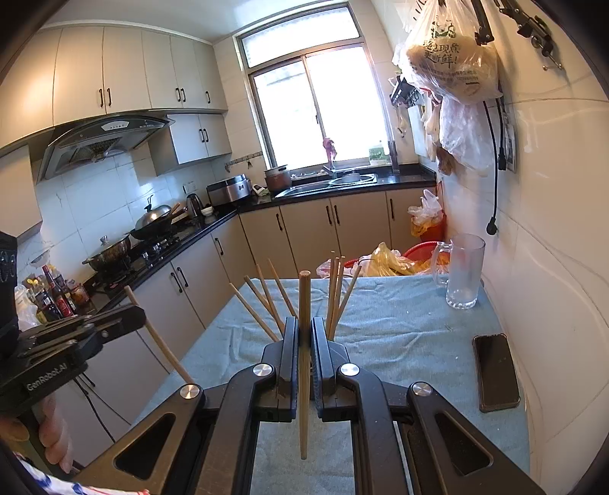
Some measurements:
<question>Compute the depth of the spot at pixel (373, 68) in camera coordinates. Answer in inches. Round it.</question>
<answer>53 in.</answer>
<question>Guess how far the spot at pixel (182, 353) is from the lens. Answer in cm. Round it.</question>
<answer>114 cm.</answer>
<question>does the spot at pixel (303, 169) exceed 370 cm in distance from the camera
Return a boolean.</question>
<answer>False</answer>
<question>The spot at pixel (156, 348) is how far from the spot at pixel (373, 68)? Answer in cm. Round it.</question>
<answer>246 cm.</answer>
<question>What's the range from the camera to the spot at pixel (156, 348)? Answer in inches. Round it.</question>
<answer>39 in.</answer>
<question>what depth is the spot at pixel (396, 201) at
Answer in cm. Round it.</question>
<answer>135 cm.</answer>
